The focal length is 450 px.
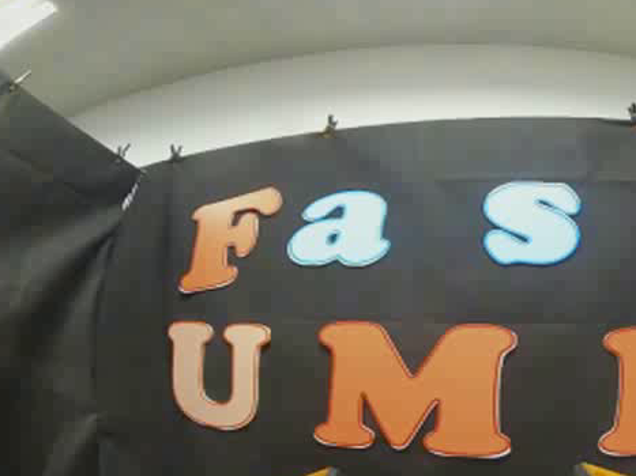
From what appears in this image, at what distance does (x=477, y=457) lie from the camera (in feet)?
2.225

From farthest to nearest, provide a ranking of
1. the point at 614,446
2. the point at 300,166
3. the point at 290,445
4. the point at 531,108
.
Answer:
1. the point at 531,108
2. the point at 300,166
3. the point at 290,445
4. the point at 614,446

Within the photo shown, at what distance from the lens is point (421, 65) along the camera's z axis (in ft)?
6.931

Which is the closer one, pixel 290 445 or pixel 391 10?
pixel 290 445

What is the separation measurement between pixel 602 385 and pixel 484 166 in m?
0.597

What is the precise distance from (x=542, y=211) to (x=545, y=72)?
152.2 cm

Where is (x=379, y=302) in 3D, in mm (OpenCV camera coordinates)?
(124, 151, 896)

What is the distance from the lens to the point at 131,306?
1.216 metres

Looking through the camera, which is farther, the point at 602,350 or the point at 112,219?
the point at 112,219

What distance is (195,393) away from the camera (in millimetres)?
1000

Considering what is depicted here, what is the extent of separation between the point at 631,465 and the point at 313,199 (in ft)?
3.165

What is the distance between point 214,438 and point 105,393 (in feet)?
1.461

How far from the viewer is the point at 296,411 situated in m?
0.869

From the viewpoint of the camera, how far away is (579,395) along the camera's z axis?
0.650m

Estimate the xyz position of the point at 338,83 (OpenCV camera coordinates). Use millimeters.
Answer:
(50, -916, 2195)

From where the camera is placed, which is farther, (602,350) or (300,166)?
(300,166)

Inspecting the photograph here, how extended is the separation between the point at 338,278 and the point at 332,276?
1.4 centimetres

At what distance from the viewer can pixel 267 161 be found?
4.018 feet

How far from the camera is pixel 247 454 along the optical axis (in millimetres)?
879

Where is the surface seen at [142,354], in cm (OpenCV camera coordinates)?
(-50.2, 32.7, 112.9)

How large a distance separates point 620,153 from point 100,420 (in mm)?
1601

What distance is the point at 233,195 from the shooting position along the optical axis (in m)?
1.215

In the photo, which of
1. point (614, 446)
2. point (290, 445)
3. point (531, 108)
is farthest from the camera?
point (531, 108)
